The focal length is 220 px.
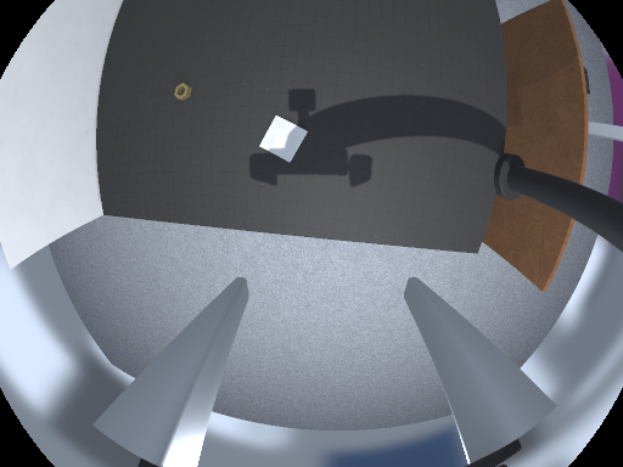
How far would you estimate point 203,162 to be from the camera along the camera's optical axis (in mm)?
314

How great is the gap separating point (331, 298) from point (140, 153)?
1.48 meters

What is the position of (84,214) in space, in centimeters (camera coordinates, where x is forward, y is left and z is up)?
(32.2, 56.3, 4.7)

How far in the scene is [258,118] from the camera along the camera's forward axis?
0.940ft

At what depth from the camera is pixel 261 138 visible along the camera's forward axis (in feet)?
0.98

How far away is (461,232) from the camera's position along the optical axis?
338mm

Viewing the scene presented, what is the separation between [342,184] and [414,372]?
263.6 cm

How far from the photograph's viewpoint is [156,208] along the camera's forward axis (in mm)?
349

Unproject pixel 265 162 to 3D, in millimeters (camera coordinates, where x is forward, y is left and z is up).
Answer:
(312, 70, 108)

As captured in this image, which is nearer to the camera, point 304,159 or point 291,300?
point 304,159

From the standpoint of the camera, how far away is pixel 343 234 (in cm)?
35.1

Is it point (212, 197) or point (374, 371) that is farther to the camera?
point (374, 371)

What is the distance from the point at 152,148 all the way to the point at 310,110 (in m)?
0.30

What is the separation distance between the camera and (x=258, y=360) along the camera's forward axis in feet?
6.33

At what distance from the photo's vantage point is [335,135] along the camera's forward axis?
293mm

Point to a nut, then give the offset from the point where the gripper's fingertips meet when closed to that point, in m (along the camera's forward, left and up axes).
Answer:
(180, 89), offset (0.130, 0.230, 0.276)

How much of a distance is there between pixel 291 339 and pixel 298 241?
3.197 ft

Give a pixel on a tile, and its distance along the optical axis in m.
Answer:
[282, 139], 0.294 m
